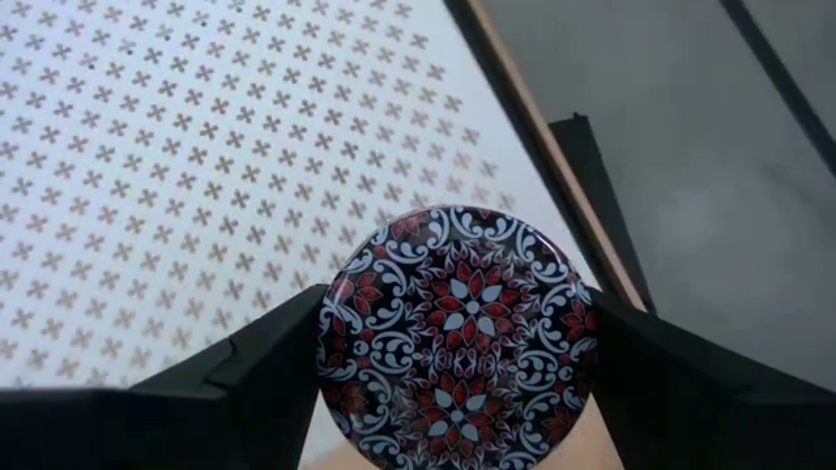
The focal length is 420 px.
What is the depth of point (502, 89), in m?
0.183
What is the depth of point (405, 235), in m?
0.088
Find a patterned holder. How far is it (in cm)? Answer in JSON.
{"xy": [457, 332], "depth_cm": 8.8}
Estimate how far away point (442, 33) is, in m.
0.181
